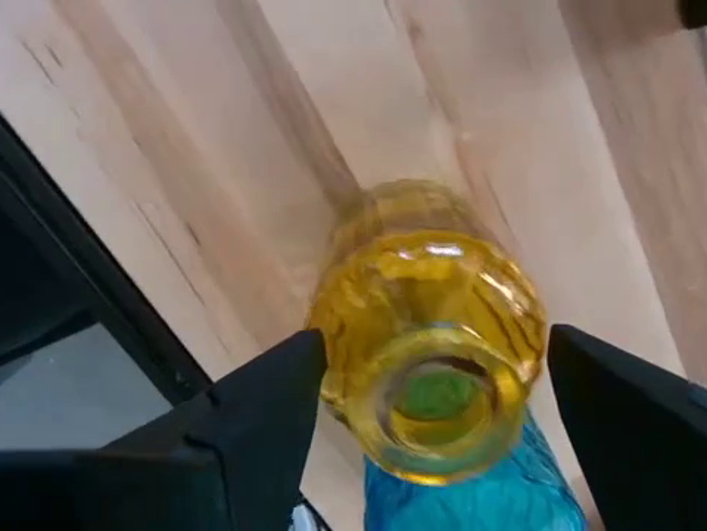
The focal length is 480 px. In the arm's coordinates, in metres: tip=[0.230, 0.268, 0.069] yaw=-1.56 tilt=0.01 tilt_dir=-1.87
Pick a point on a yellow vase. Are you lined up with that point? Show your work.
Yellow vase: at (429, 314)
Where the gripper would land: (436, 348)
Offset right in the picture ≈ -0.003 m
Offset up in the picture ≈ 0.013 m
Picture right, in the arm's axes = (cos(yaw), sin(yaw)) = (cos(-1.56), sin(-1.56)) = (0.011, -1.000)
Picture up, in the arm's axes = (-sin(yaw), cos(yaw)) = (1.000, 0.011)
Move = offset right × picture right + offset up × picture up = -0.003 × (0.011, -1.000) + 0.013 × (1.000, 0.011) = (0.013, 0.003) m
New position = tip + move = (0.230, 0.268) + (0.013, 0.003) = (0.243, 0.271) m
Distance to move = √(0.013² + 0.003²) = 0.013 m
Lined up (within 0.02 m)? 0.013 < 0.02, so yes
